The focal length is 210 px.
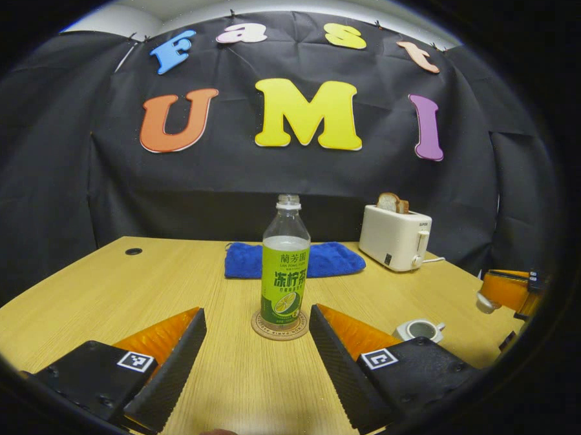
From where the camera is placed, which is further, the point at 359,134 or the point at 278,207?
the point at 359,134

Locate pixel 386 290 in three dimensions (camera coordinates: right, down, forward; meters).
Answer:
(0.204, 0.163, 0.370)

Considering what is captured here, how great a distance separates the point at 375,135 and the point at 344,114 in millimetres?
129

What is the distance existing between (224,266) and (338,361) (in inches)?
16.19

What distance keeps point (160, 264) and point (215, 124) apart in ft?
1.649

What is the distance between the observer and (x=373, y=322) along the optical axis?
267 millimetres

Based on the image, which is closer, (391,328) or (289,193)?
(391,328)

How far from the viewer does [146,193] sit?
56.3 centimetres

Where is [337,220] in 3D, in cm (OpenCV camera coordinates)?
(15.2, 0.9, 65.1)

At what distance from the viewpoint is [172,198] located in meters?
0.580

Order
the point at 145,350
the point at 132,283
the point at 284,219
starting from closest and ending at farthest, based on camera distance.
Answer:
the point at 145,350 < the point at 284,219 < the point at 132,283

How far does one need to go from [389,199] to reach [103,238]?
1.007m

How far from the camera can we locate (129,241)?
515mm

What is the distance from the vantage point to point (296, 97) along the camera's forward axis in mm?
569

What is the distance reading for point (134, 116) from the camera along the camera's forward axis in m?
0.516

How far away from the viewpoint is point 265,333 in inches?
9.08

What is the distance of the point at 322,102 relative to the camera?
22.72 inches

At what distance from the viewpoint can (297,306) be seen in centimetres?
24.6

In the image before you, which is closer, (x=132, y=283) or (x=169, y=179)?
(x=132, y=283)

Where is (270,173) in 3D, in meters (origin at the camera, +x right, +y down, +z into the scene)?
(-0.057, -0.151, 0.604)

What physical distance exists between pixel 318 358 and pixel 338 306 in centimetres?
13.3

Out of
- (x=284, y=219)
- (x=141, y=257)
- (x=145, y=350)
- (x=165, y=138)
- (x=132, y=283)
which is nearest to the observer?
(x=145, y=350)

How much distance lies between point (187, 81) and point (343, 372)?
89.3 centimetres
